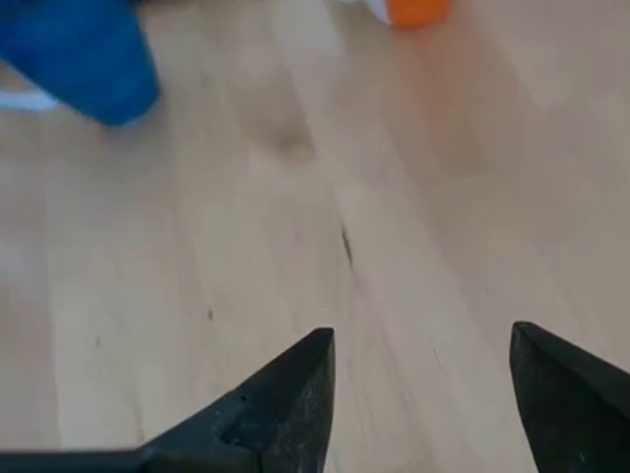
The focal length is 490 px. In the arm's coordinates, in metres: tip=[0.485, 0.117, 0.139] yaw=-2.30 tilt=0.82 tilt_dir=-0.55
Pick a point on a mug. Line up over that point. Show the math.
Mug: pixel (70, 42)
Going straight down, the gripper lands at: (454, 431)
Offset right in the picture ≈ -0.199 m
Offset up in the picture ≈ 0.205 m
Picture right, in the arm's axes = (cos(yaw), sin(yaw)) = (cos(-2.30), sin(-2.30)) = (-0.666, -0.746)
Picture up, in the arm's axes = (-sin(yaw), cos(yaw)) = (0.746, -0.666)
Move = offset right × picture right + offset up × picture up = -0.199 × (-0.666, -0.746) + 0.205 × (0.746, -0.666) = (0.285, 0.012) m
New position = tip + move = (0.485, 0.117) + (0.285, 0.012) = (0.770, 0.129) m
Distance to move = √(0.285² + 0.012²) = 0.285 m
Already lined up (within 0.02 m)? 0.285 ≥ 0.02, so no
